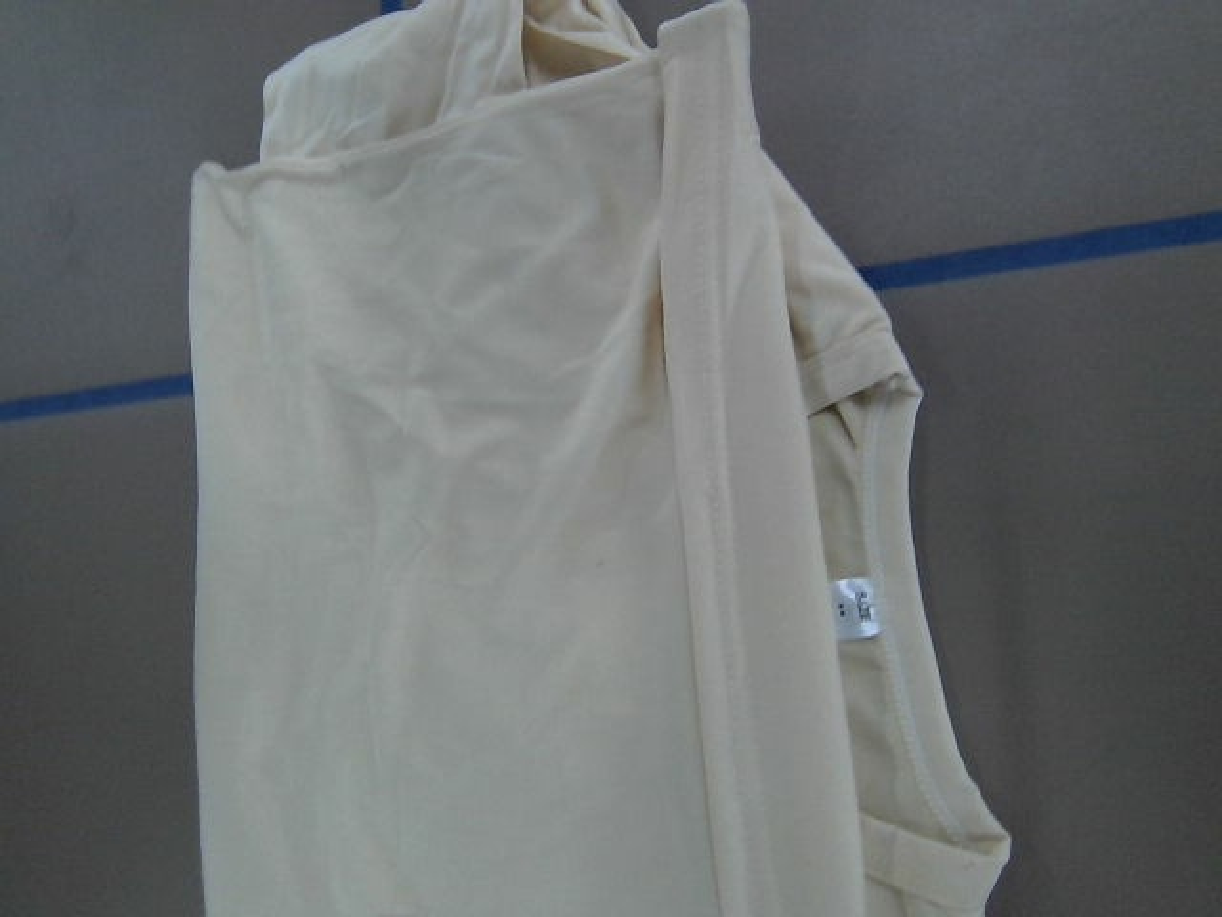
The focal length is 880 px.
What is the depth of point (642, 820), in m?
0.306
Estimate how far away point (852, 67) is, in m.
0.327
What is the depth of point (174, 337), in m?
0.393
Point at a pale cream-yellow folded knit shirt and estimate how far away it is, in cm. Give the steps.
Location: (476, 575)
Endpoints: (199, 466), (909, 455)
Apparent span = √((909 − 199)² + (466 − 455)²) = 710 px
Actual span ≈ 27.8 cm
Depth = focal length × actual span ÷ apparent span = 880 × 27.8 ÷ 710 = 34.5 cm
